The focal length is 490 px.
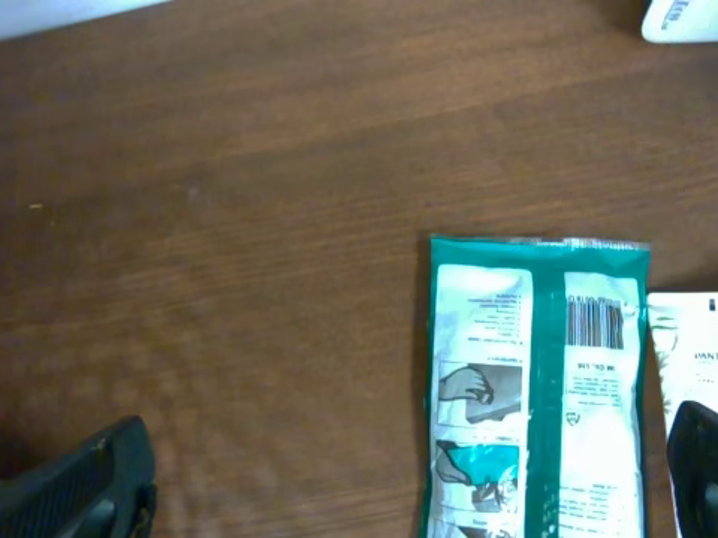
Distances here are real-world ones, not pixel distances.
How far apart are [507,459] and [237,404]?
18.2cm

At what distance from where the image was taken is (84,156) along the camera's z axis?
0.398m

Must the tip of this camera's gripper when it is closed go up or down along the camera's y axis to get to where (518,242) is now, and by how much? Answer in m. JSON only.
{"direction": "up", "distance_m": 0.051}

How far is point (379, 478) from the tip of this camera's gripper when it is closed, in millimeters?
241

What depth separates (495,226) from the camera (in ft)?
1.086

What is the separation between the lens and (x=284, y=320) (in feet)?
1.129

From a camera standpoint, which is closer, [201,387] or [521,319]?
[521,319]

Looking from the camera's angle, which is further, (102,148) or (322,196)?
(102,148)

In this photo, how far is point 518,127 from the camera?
1.121 feet

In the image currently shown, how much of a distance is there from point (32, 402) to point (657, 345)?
0.427m

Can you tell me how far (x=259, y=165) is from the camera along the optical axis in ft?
1.217

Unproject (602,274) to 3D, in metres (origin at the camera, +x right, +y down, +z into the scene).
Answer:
(0.156, 0.003, 0.299)

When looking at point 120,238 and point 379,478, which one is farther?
point 120,238

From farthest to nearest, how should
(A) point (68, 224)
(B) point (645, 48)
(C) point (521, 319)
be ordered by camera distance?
(A) point (68, 224) > (B) point (645, 48) > (C) point (521, 319)

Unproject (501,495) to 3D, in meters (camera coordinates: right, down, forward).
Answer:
(0.086, 0.136, 0.283)

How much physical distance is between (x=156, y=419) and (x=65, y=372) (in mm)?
79

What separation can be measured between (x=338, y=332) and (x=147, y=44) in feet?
0.942

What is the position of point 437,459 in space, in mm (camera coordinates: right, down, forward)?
(49, 117, 295)

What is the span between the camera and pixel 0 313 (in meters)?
0.383

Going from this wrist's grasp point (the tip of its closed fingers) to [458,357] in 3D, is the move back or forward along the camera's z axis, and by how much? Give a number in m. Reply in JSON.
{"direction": "forward", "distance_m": 0.206}

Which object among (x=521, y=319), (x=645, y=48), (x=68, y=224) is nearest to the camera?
(x=521, y=319)

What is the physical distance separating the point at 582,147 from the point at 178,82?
314 millimetres

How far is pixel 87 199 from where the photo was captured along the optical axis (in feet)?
1.280

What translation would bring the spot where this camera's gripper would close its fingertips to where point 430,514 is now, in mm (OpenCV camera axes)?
(37, 118, 201)

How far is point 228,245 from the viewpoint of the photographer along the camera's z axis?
0.363 meters

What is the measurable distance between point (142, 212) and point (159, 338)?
0.318 ft

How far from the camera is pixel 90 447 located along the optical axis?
81 mm
